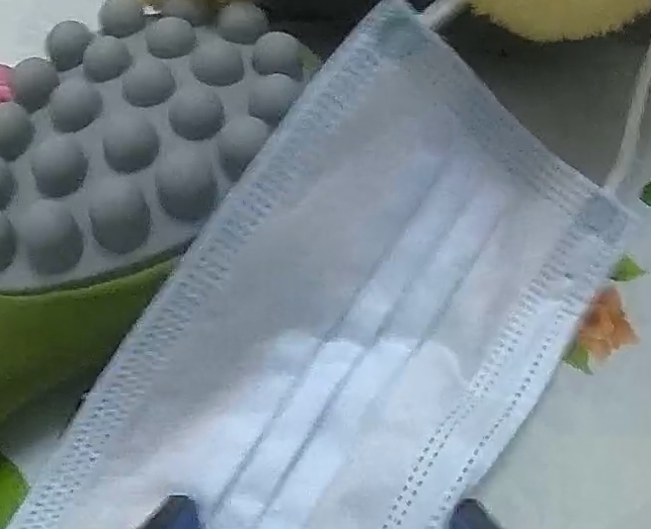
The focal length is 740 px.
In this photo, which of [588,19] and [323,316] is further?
[323,316]

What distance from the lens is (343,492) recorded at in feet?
0.525

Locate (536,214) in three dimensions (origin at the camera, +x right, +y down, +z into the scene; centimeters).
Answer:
(5.3, -1.3, 18.0)

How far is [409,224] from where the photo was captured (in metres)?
0.174

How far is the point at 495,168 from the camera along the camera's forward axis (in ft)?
0.582

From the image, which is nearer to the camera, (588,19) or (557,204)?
(588,19)

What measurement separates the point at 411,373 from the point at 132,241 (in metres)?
0.071

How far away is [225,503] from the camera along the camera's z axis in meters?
0.158

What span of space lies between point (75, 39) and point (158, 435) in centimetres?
10.4

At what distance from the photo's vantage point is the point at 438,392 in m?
0.171

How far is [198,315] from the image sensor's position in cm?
16.2

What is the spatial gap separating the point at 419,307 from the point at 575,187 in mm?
51

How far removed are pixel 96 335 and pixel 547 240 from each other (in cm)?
11.2

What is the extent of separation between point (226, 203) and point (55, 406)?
0.231 ft

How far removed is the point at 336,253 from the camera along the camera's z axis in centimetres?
17.0

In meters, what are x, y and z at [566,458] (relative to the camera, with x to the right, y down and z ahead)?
(0.060, 0.047, 0.173)

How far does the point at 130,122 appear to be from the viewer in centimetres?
16.5

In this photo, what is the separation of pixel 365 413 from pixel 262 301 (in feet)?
0.115

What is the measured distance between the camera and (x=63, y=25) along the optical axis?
0.597 feet

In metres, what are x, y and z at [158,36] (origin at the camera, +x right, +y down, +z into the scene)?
(-0.042, -0.059, 0.180)

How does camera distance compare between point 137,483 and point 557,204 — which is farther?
point 557,204
